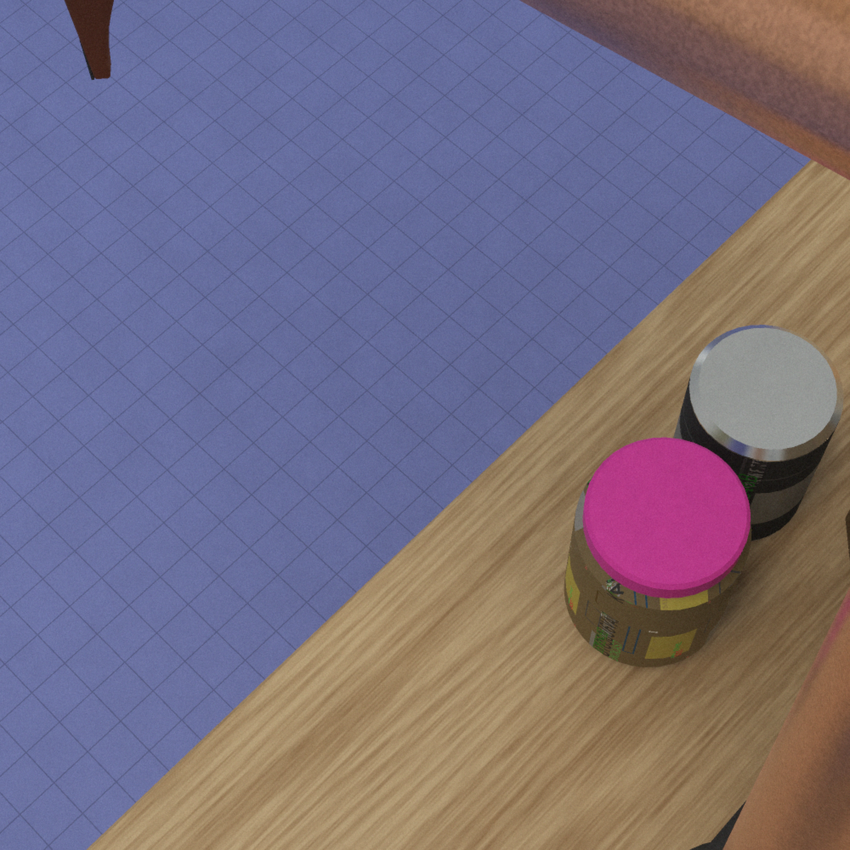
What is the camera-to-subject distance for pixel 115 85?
1921mm

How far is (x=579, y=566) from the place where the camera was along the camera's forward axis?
0.788 m

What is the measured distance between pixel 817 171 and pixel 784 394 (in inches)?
9.47

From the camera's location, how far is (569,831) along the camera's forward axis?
0.809 metres

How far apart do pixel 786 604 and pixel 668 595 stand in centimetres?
13.1

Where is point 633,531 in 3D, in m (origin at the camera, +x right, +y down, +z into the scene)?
(0.096, 0.049, 0.758)

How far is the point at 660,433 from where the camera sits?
0.904 metres

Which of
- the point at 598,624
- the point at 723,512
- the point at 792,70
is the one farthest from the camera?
the point at 598,624

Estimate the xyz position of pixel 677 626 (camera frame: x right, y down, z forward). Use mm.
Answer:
(120, 96, 785)

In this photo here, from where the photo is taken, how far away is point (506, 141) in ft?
6.157

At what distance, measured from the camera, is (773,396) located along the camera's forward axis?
31.07 inches

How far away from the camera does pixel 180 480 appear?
1696 millimetres

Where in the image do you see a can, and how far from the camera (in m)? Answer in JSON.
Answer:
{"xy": [764, 415], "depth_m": 0.785}

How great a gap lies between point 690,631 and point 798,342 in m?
0.150

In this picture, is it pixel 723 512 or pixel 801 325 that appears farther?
pixel 801 325

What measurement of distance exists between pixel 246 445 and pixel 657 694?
932 mm

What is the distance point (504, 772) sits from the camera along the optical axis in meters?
0.822

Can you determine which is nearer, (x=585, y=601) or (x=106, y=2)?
(x=106, y=2)
